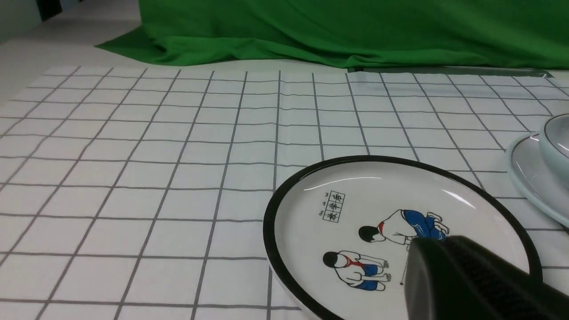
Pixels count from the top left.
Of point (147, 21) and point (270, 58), point (270, 58) is lower.
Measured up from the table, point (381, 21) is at 6.0 cm.
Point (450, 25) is 5.9 cm above the table.
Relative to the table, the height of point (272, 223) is 2.3 cm.
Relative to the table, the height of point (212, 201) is 0.0 cm.
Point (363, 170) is 1.6 cm above the table.
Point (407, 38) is 3.6 cm above the table.
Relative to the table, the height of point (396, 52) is 1.9 cm.
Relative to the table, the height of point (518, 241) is 2.2 cm.
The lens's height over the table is 22.7 cm.
